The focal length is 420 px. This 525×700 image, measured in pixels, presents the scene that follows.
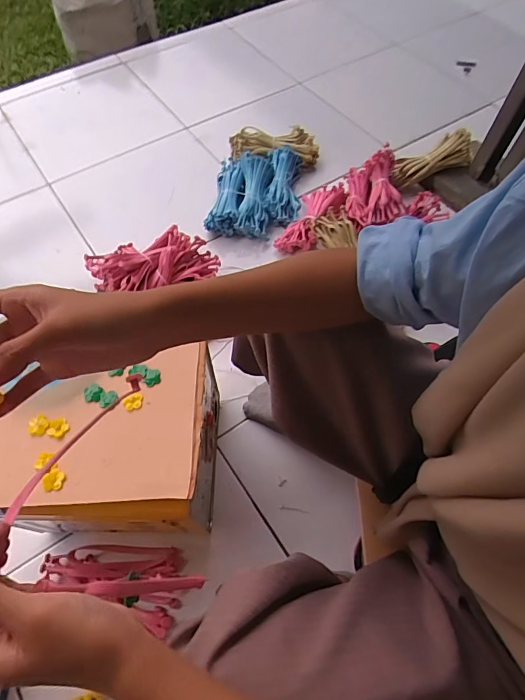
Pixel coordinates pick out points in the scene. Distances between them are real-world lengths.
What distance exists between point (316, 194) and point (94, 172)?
0.552 m

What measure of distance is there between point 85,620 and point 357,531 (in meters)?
0.515

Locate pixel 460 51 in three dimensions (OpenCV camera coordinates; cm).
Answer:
(54.6, -82.4, 116.6)

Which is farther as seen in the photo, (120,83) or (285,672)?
(120,83)

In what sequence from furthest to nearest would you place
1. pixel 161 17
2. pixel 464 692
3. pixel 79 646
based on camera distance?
pixel 161 17 → pixel 464 692 → pixel 79 646

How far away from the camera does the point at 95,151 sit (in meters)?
1.062

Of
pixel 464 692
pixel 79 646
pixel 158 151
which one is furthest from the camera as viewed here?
pixel 158 151

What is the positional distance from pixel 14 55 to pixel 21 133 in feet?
2.887

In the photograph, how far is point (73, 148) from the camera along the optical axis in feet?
3.405

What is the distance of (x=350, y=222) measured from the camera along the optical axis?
85.6 cm

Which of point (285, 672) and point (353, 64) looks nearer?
point (285, 672)

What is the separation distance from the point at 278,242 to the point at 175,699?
79.4 centimetres

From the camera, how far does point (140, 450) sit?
0.487 m

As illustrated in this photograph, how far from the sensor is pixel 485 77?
1.241m

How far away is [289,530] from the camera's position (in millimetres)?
662

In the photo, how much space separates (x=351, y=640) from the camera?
1.100 ft

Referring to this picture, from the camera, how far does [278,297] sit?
32.9 centimetres

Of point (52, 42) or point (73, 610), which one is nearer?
point (73, 610)

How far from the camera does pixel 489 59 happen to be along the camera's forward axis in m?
1.209

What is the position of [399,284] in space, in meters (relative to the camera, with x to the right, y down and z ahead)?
(0.106, -0.051, 0.326)

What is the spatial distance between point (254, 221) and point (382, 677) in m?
0.794

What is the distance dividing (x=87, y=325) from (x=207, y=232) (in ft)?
2.339

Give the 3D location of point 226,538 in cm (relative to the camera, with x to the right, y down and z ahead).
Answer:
(-5.5, 29.0, 64.8)
